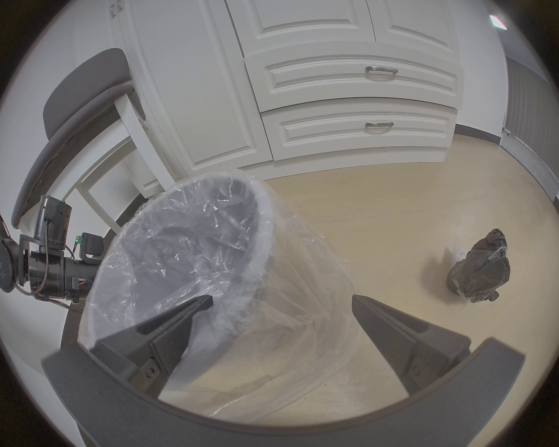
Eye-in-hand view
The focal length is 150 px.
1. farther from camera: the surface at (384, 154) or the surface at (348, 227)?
The surface at (384, 154).
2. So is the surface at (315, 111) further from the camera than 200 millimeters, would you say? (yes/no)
Yes.
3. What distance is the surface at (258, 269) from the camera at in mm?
Approximately 76 millimeters.
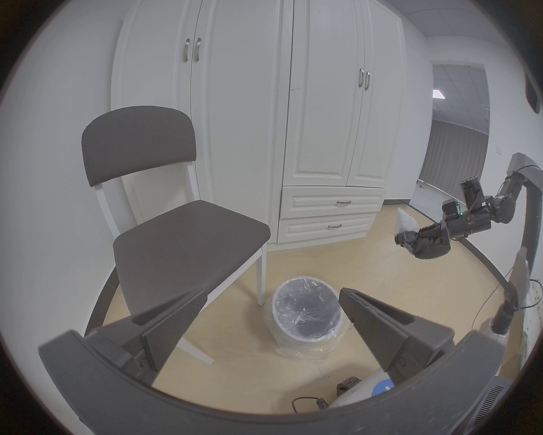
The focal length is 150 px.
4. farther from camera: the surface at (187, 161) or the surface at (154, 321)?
The surface at (187, 161).
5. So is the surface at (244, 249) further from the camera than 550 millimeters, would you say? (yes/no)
No.
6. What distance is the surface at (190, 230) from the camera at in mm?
Approximately 379 millimeters.
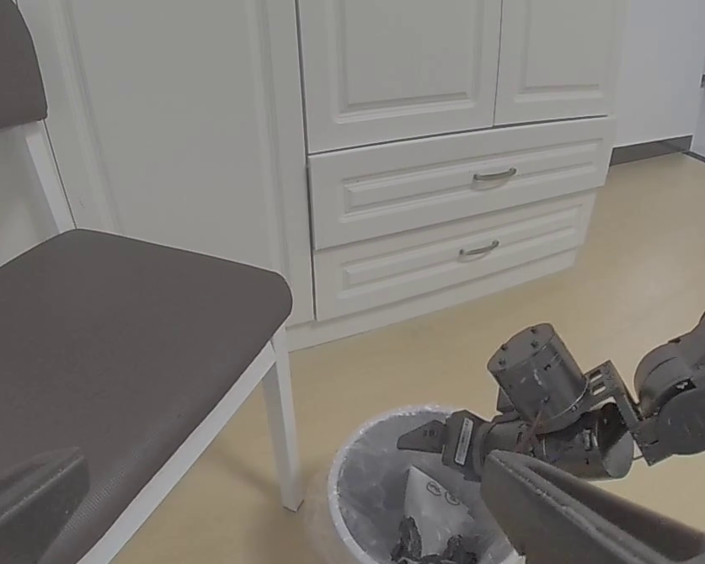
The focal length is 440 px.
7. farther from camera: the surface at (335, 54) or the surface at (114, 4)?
The surface at (335, 54).
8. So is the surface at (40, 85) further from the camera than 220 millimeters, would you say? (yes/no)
Yes.
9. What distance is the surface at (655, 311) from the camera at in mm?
Approximately 1068 millimeters.
